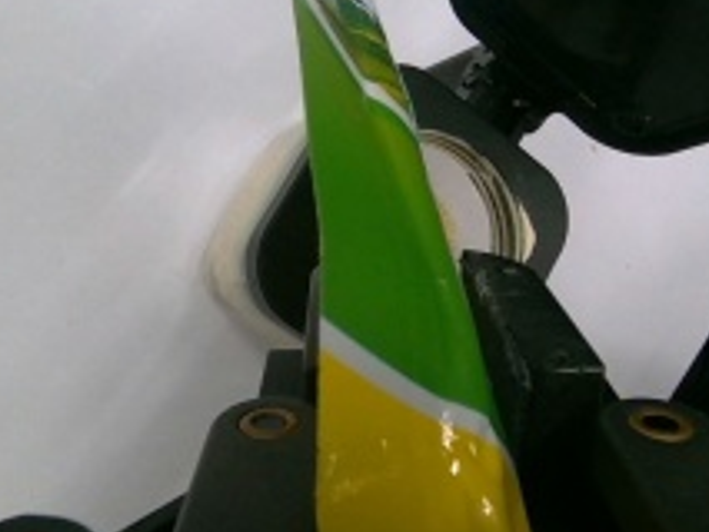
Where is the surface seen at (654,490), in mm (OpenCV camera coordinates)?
(28, 21, 66)

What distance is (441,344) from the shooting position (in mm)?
76

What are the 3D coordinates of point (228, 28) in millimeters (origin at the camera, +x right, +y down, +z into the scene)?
(-43, -81, 249)

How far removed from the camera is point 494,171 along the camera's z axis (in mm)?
193

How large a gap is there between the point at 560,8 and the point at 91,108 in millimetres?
148

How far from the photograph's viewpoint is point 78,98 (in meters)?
0.23

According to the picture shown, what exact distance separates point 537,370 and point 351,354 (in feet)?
0.07

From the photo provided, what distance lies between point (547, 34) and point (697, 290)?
0.20m

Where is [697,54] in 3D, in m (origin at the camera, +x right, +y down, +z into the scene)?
(0.073, -0.045, 0.156)

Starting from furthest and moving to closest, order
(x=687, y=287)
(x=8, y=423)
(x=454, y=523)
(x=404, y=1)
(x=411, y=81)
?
(x=687, y=287) → (x=404, y=1) → (x=8, y=423) → (x=411, y=81) → (x=454, y=523)

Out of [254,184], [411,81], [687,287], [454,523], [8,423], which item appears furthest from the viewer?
[687,287]

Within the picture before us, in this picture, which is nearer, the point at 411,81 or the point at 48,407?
the point at 411,81

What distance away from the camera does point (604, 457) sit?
75 mm

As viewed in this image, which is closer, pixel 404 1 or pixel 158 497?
pixel 158 497

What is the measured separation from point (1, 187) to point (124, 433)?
88 millimetres

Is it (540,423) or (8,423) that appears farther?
(8,423)

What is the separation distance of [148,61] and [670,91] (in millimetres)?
160

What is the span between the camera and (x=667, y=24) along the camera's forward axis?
153 mm

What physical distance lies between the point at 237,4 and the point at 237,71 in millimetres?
22

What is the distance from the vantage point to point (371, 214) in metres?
0.08

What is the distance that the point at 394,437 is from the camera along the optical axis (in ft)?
0.23

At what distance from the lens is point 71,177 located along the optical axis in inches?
9.09

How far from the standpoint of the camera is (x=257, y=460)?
0.239ft
